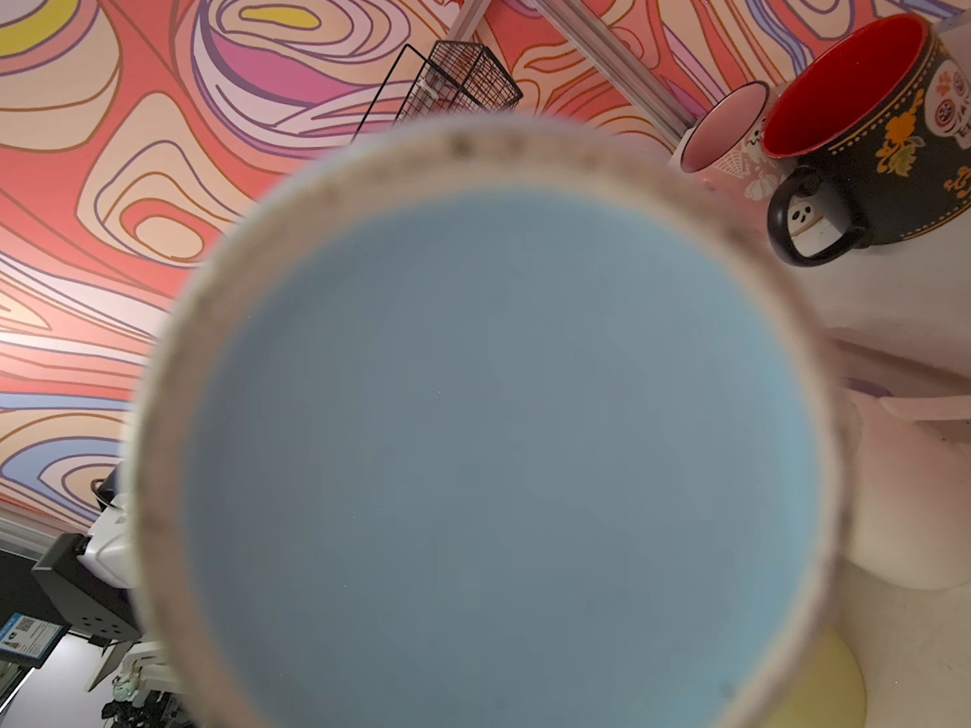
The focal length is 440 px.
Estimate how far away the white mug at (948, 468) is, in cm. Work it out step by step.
Physical size: about 9.5 cm
Edges: (945, 587), (951, 397)
Size in the image = sqrt((951 - 945)^2 + (587 - 397)^2) = 190 px
Distance from the camera = focal length * physical size / size in the image = 440 * 9.5 / 190 = 22.0 cm
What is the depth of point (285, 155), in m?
0.636
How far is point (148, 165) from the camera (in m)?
0.599
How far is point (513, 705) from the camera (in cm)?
6.2
